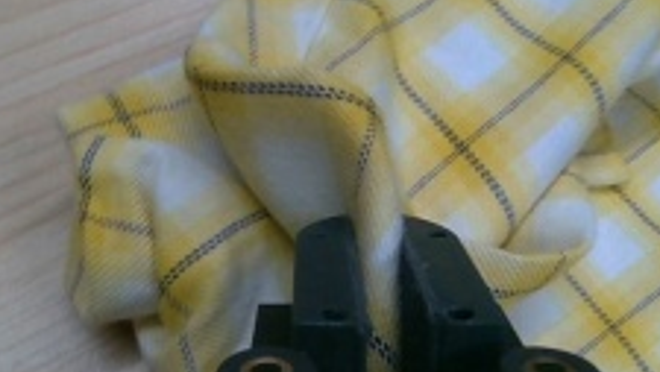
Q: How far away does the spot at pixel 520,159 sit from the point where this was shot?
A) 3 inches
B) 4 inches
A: B
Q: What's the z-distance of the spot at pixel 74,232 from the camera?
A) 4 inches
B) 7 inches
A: A
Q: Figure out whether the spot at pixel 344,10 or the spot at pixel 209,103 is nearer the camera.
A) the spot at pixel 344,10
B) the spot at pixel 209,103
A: B
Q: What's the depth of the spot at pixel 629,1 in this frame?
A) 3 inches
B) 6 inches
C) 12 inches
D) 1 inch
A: B
